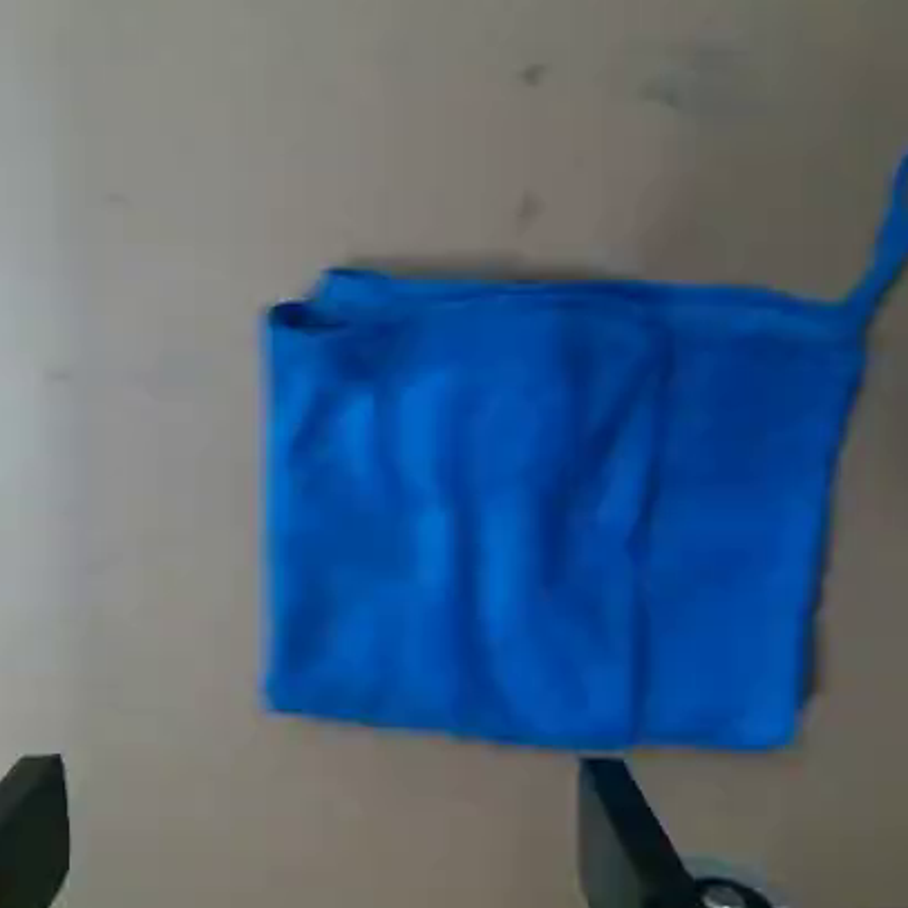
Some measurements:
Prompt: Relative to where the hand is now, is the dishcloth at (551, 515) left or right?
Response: I'd say right.

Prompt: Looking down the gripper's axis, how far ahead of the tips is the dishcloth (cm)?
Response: Close to 10.5 cm.

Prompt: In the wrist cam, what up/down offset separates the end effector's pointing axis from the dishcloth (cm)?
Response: Should be 2.7 cm up.

